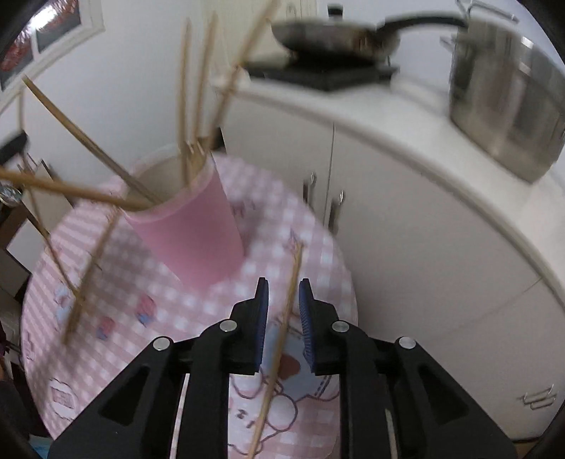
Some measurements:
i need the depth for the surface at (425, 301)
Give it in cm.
31.8
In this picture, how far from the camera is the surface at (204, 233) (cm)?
14.6
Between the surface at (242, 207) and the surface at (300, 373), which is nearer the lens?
surface at (300, 373)
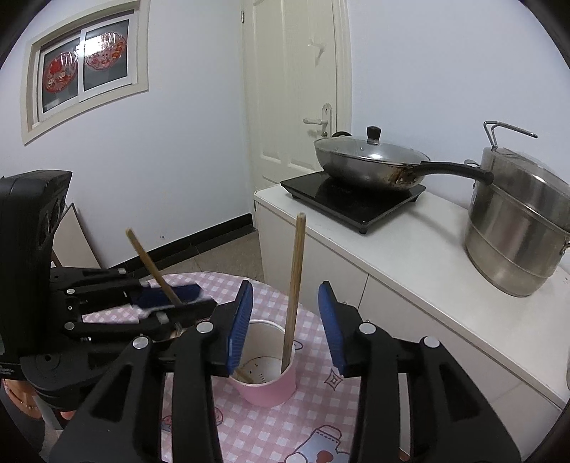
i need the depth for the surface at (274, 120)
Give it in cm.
121.8
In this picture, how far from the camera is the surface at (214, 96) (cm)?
130.7
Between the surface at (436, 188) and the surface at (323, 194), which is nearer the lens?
surface at (323, 194)
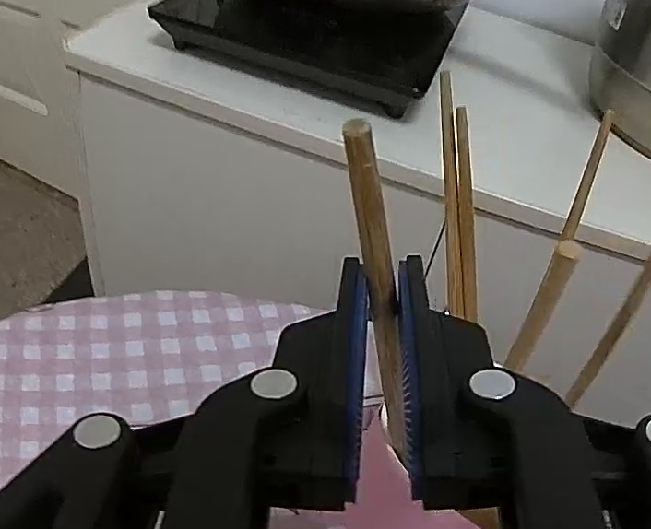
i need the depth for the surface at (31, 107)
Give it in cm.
130.0
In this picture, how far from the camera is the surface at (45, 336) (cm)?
35.4
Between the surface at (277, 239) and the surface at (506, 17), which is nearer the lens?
surface at (277, 239)
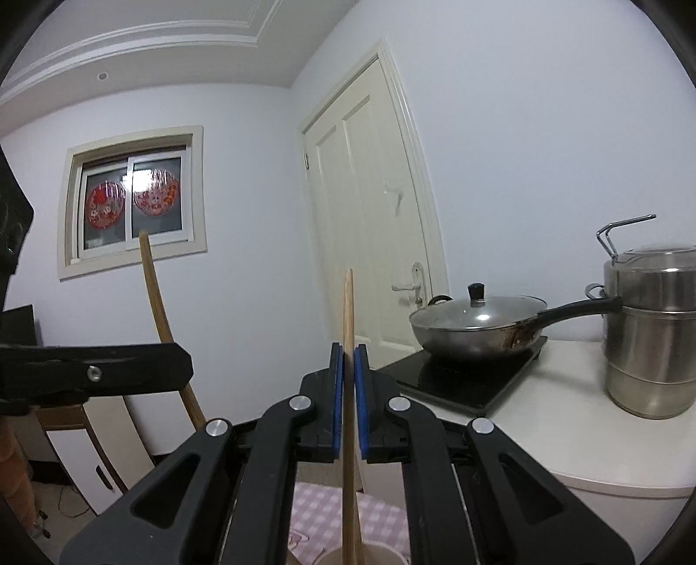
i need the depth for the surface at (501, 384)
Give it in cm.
39.0
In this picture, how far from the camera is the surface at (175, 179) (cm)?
137.9
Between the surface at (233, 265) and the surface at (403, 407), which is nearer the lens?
surface at (403, 407)
